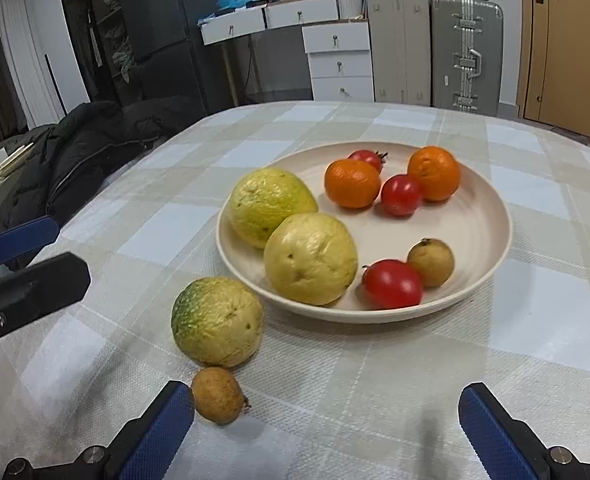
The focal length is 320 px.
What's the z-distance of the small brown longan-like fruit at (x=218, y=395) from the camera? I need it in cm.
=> around 12.3 cm
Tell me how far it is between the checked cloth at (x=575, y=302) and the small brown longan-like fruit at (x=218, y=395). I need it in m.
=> around 0.213 m
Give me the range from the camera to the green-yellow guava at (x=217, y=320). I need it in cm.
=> around 13.2 cm
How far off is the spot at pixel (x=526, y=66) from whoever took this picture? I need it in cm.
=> around 150.0 cm
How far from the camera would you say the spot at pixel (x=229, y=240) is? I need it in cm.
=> around 20.7 cm
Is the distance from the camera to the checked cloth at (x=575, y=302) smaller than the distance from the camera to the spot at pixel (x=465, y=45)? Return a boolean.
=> true
